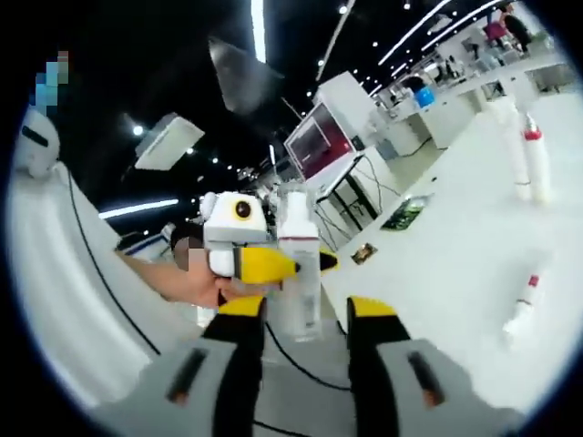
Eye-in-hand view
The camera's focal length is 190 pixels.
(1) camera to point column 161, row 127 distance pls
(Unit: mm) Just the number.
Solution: 1782
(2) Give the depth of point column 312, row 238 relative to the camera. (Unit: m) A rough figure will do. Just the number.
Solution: 0.13
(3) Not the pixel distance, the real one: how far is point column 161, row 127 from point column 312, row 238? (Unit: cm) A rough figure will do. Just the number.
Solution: 274
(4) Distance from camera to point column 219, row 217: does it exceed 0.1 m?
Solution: Yep
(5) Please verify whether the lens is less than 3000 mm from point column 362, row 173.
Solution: Yep
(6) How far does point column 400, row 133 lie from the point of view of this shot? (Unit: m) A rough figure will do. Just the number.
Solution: 3.19
